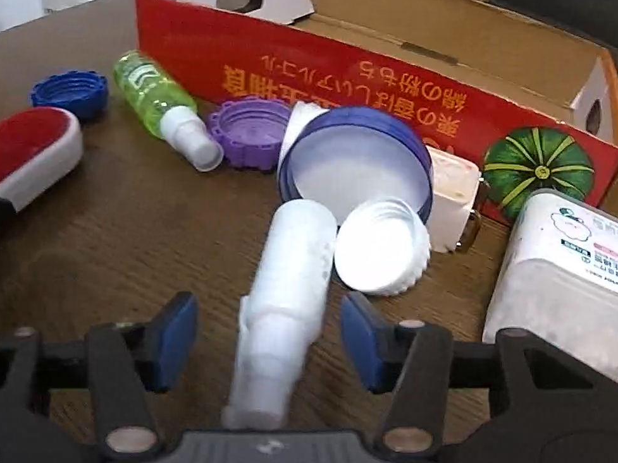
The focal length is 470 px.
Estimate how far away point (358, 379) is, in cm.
16.5
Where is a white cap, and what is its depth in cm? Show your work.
Position in the image: (381, 252)
Endpoints: (382, 199), (382, 295)
Size in the image = 295 - 199 = 96 px
True size ≈ 3.9 cm
Depth = focal length · true size / size in the image = 470 · 3.9 / 96 = 19.1 cm
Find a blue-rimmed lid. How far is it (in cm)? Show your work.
Position in the image: (355, 165)
Endpoints: (277, 170), (431, 162)
Size in the image = √((431 - 277)² + (170 - 162)²) = 154 px
True size ≈ 6.9 cm
Depth = focal length · true size / size in the image = 470 · 6.9 / 154 = 21.1 cm
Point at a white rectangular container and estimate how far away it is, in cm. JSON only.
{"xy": [571, 285], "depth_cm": 15.4}
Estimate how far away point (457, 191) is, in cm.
20.9
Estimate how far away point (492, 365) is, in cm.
8.1
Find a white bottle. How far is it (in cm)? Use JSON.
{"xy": [288, 292], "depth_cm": 15.5}
